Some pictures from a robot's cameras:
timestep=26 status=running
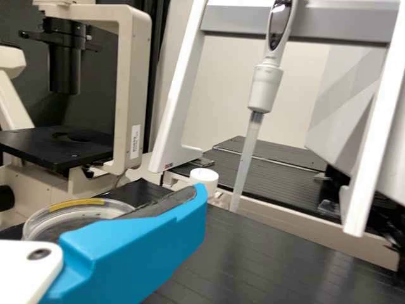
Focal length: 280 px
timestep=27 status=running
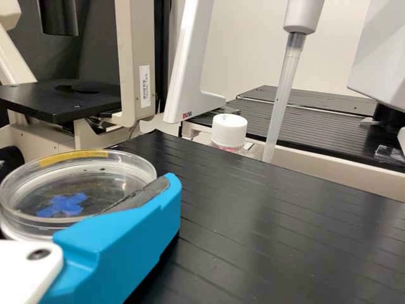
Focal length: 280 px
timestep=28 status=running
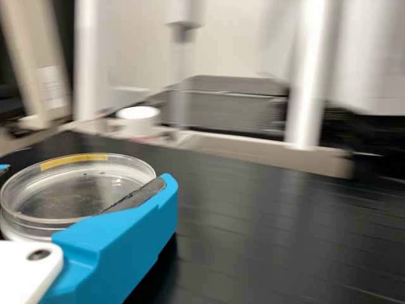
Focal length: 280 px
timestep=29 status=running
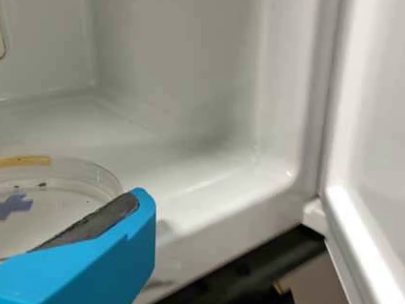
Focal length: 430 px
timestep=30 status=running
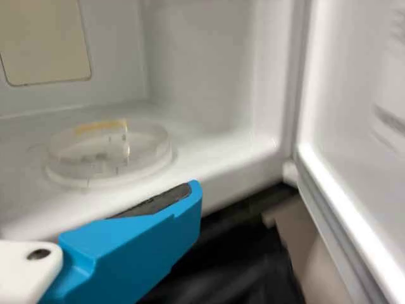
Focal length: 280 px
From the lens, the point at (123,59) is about 390 millimetres away.
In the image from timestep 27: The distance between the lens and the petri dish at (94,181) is 215 millimetres.
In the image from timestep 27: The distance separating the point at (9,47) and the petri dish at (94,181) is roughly 407 millimetres.
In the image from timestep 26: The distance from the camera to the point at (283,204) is 399 millimetres.
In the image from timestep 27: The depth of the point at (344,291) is 144 millimetres.
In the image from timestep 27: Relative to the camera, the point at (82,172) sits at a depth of 224 millimetres.
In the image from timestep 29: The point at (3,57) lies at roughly 360 millimetres from the camera.
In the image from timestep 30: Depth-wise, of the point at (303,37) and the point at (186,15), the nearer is the point at (303,37).
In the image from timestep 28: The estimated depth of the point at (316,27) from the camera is 252 millimetres.
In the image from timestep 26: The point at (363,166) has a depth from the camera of 303 millimetres.
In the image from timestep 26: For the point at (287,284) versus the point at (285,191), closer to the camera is the point at (287,284).
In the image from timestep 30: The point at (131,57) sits 393 millimetres from the camera.
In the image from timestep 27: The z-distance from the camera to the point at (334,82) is 878 millimetres.
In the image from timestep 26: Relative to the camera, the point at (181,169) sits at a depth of 481 millimetres.
